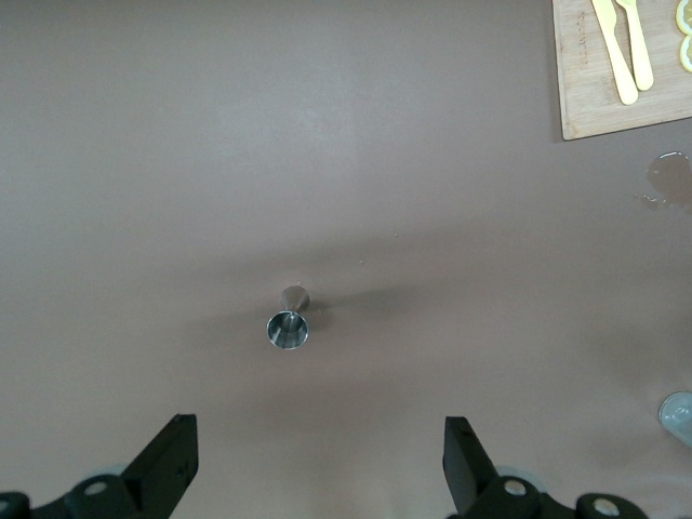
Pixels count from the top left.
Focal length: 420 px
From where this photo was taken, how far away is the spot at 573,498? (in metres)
0.705 metres
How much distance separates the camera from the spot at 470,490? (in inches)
4.6 inches
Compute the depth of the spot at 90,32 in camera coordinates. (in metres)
0.503 metres
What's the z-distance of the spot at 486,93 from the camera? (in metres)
0.548 metres
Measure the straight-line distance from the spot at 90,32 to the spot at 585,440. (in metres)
0.921 metres
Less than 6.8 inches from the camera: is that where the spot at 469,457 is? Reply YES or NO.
YES
